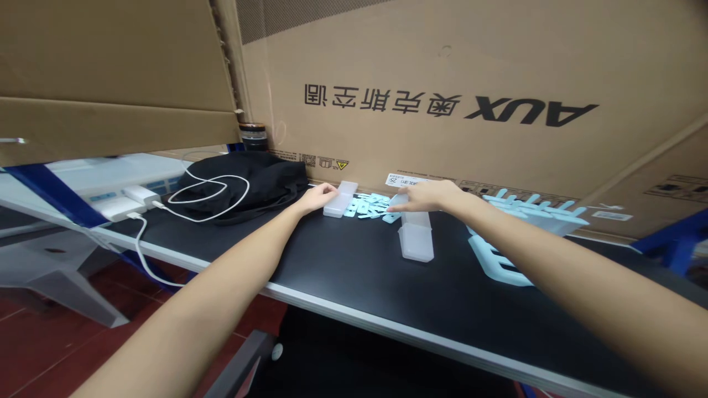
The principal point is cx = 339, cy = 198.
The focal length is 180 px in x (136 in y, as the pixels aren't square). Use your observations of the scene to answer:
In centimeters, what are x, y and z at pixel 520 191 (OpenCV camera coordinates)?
(45.1, -2.4, 43.7)

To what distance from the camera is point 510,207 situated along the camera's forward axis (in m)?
0.38

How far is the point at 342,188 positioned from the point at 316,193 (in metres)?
0.11

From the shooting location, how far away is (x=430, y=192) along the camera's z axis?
0.31m

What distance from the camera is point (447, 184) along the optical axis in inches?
12.44

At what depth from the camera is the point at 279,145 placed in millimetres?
536

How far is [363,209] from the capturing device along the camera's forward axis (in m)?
0.46

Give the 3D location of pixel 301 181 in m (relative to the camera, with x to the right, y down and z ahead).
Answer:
(-0.107, -0.068, 0.515)

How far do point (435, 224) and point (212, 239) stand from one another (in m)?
0.50

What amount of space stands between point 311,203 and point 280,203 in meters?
0.11

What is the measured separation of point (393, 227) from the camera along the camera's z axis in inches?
16.62

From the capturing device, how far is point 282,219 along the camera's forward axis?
0.32 meters

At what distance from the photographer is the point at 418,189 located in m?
0.33

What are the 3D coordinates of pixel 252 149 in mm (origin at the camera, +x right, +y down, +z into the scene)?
(-248, -190, 512)

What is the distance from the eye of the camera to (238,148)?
1.852 feet

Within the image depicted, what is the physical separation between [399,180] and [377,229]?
0.20 meters
